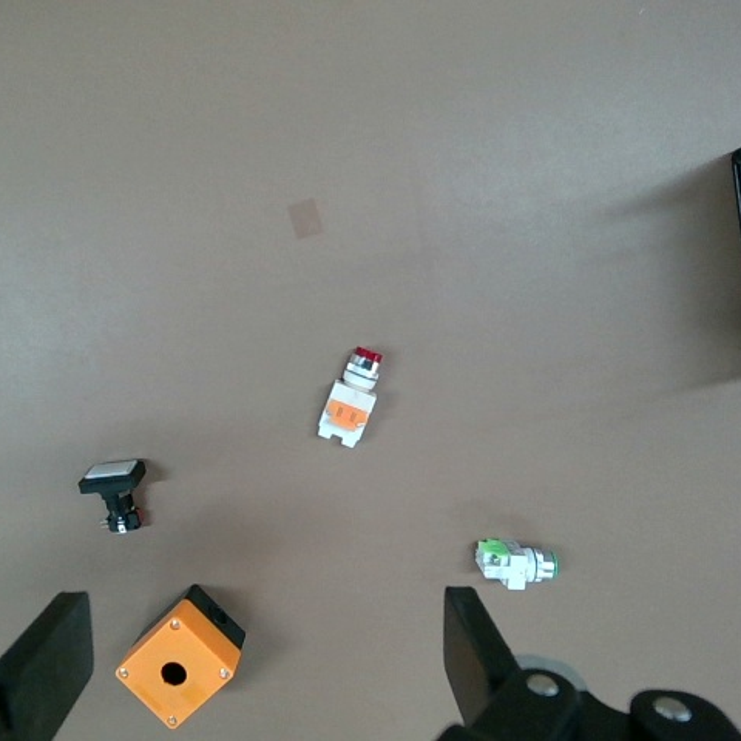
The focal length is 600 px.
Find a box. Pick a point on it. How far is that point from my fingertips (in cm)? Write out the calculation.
Where the fingertips would meet: at (271, 603), depth ≈ 16.4 cm
Box: at (179, 658), depth ≈ 49.4 cm
Ahead = object depth - fingertip depth = 49.4 - 16.4 = 33.0 cm
Right of the fingertips ≈ -9.7 cm
Down from the fingertips ≈ 17.1 cm
Straight-line distance = sqrt(ahead^2 + right^2 + down^2) = sqrt(33.0^2 + (-9.7)^2 + 17.1^2) = 38.4 cm
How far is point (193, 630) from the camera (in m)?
0.496
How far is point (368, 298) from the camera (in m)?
0.510
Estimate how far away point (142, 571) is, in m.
0.555
